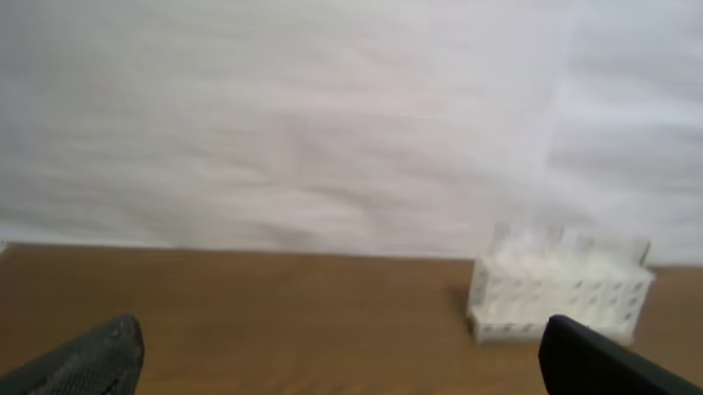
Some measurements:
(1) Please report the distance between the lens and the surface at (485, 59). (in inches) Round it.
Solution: Approximately 21 in.
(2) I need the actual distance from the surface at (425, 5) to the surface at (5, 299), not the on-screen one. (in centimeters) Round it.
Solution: It's about 65 cm.
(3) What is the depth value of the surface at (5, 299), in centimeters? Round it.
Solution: Roughly 50 cm.
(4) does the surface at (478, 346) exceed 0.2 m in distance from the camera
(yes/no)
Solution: yes
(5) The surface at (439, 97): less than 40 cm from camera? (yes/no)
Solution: no
